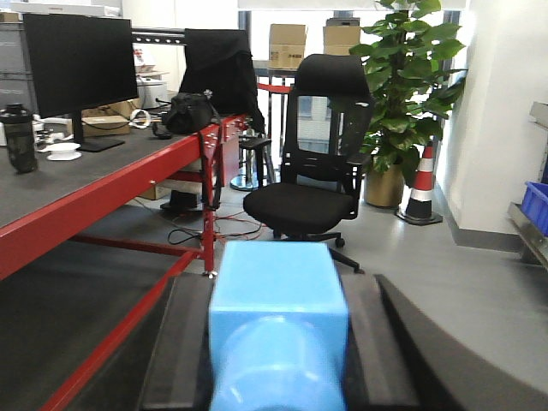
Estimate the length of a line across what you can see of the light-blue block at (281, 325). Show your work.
Real size ≈ 2.7 cm
Edges: (209, 325), (348, 325)
Size in the image = 348 - 209 = 139 px
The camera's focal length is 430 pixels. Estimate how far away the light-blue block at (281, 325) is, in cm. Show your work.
Depth = focal length * real size / size in the image = 430 * 2.7 / 139 = 8.4 cm
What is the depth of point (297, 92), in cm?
223.1
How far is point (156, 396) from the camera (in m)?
0.07
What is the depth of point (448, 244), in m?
2.45
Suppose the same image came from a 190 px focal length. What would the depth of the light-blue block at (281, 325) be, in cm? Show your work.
Depth = focal length * real size / size in the image = 190 * 2.7 / 139 = 3.7 cm
